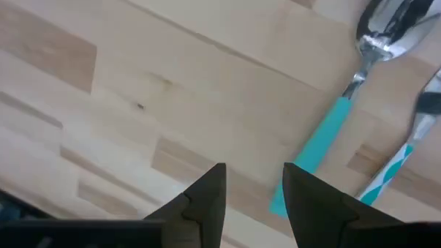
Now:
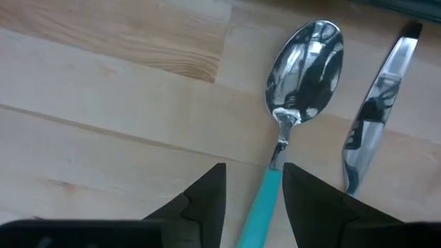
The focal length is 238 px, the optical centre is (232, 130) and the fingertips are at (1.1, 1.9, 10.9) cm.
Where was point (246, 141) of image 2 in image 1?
[327, 69]
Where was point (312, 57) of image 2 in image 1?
out of view
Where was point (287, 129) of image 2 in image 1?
[369, 66]
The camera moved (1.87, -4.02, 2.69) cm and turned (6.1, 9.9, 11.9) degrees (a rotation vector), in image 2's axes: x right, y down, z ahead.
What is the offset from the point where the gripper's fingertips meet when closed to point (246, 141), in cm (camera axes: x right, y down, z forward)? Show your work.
In image 1: (327, 69)
Lens distortion: small
With the camera's turn undone = (327, 69) rotated by (-6.1, -9.9, -11.9) degrees = (270, 85)
Shift in y = 85 - 141 = -56 px
Pixels from centre = 85 - 130 = -45 px
Depth = (focal length * move down - pixels from centre * move ahead) / shift = (238 * (-4.02) - (-45) * 2.69) / (-56) = (-956.76 - (-121.05)) / (-56) = -835.71 / (-56) = 14.9 cm
Right of the camera = (x - centre x) * depth / focal length = (246 - 232) * 14.9 / 238 = 0.9 cm
Down from the camera = (y - centre y) * depth / focal length = (141 - 130) * 14.9 / 238 = 0.7 cm
Offset = (right, down, depth) - fingertips = (0.9, 0.7, 14.9) - (1.1, 1.9, 10.9) = (-0.2, -1.2, 4.0) cm
Would closing now pinch that exact spot? no
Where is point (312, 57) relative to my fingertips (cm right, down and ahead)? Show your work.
In image 1: out of view, so can't triangulate
Depth by eye ~ 12.3 cm
Right of the camera = (x - centre x) * depth / focal length = (312 - 232) * 12.3 / 238 = 4.1 cm
Down from the camera = (y - centre y) * depth / focal length = (57 - 130) * 12.3 / 238 = -3.8 cm
Offset = (right, down, depth) - fingertips = (4.1, -3.8, 12.3) - (1.1, 1.9, 10.9) = (3.0, -5.7, 1.4) cm
Would closing now pinch that exact spot? no
